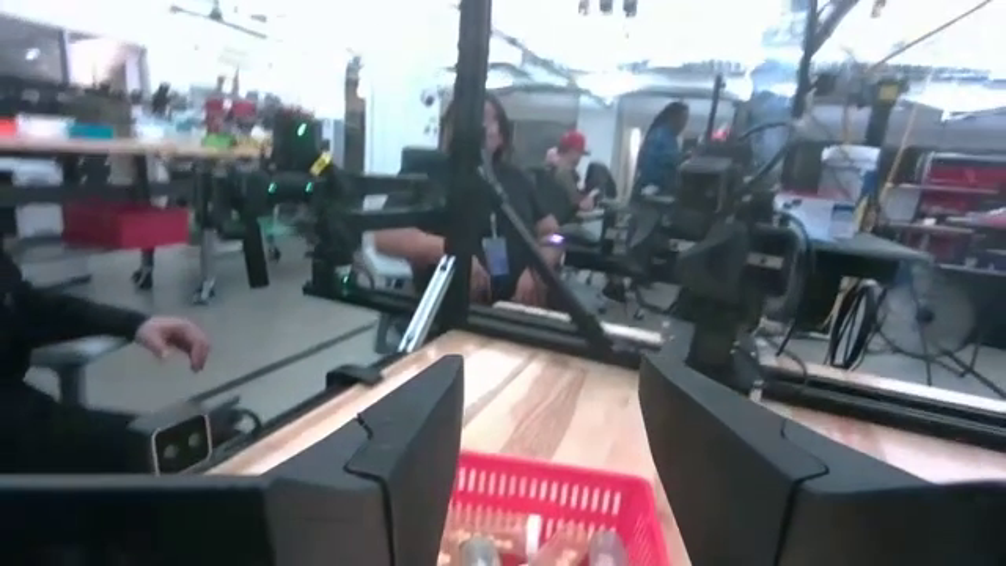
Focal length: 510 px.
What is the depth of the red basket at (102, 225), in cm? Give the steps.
Actual size ≈ 25.5 cm
Edges: (125, 203), (125, 247)
Size in pixels = 247 − 203 = 44 px
Depth = focal length × actual size / size in pixels = 510 × 25.5 / 44 = 295.6 cm
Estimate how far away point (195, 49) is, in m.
3.896
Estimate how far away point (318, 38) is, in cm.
398.0
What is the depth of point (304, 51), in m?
4.014
